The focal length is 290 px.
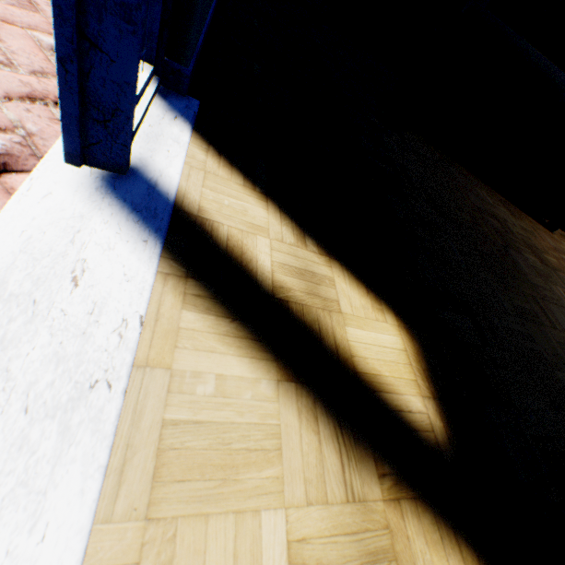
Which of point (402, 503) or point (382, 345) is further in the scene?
point (382, 345)

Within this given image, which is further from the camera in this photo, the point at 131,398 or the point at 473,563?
the point at 473,563

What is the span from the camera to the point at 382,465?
710 millimetres

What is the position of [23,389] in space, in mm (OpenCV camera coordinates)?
(-432, 179, 493)

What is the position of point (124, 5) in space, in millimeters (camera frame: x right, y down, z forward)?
(-313, -549, 600)

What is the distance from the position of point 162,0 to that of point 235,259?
0.94m

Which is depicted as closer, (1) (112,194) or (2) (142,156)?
(1) (112,194)

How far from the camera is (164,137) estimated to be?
3.56 feet

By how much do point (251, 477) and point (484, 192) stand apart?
140 inches

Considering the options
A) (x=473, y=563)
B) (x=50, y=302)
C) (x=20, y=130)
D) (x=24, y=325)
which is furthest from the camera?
(x=20, y=130)

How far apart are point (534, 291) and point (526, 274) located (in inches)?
8.0

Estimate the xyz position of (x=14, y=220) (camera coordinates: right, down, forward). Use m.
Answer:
(-0.59, -0.13, 0.66)

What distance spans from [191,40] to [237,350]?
1.25 m

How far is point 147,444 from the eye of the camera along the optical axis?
528mm

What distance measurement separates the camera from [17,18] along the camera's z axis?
1.27 m

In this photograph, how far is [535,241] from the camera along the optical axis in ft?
9.27

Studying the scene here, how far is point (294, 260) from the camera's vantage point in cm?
102

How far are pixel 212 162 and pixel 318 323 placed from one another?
736mm

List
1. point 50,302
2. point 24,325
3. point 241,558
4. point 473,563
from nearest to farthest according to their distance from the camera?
point 241,558
point 24,325
point 50,302
point 473,563

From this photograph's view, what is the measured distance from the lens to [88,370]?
0.55 m

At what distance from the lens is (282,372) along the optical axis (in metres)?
0.74

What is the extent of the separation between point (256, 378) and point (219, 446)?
17cm

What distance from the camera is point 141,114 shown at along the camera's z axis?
1032 mm
